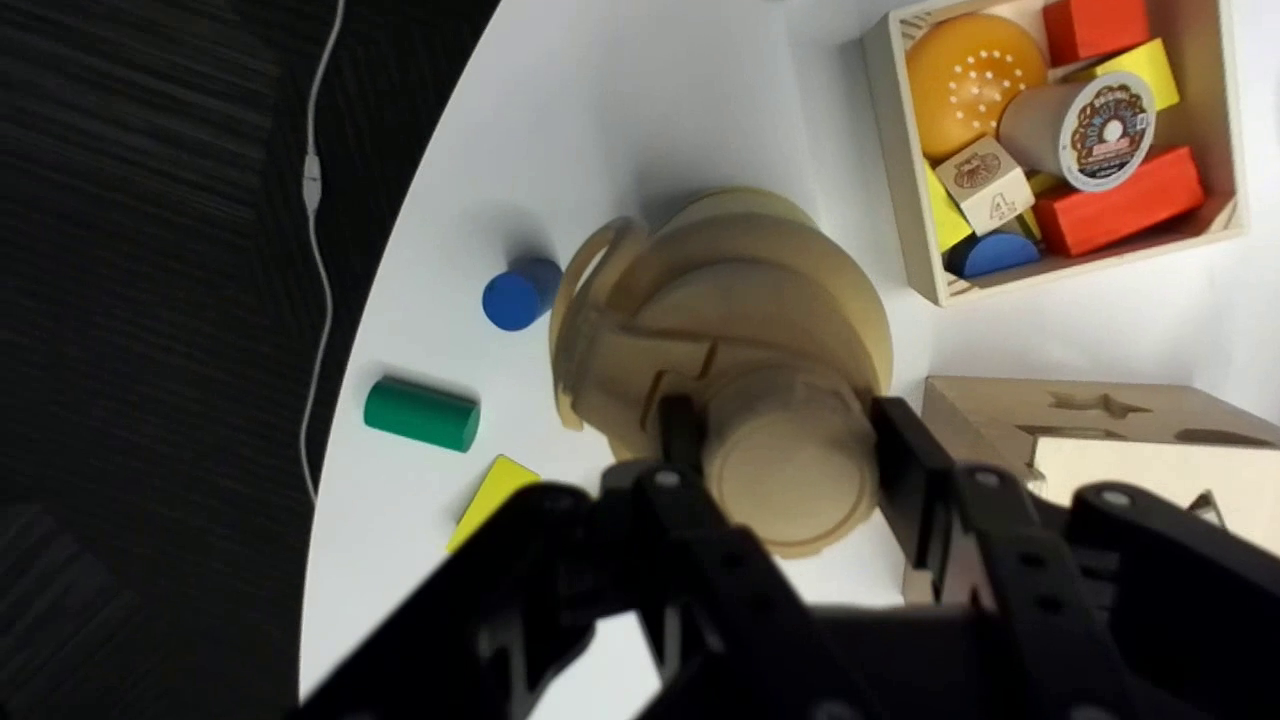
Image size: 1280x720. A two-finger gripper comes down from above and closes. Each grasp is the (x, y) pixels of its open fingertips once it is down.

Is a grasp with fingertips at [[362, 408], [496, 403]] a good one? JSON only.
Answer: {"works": true}

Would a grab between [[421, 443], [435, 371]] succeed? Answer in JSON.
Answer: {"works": true}

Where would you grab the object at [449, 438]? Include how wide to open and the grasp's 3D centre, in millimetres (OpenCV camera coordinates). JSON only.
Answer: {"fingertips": [[403, 356], [461, 462]], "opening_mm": 71, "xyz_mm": [-126, 28, 433]}

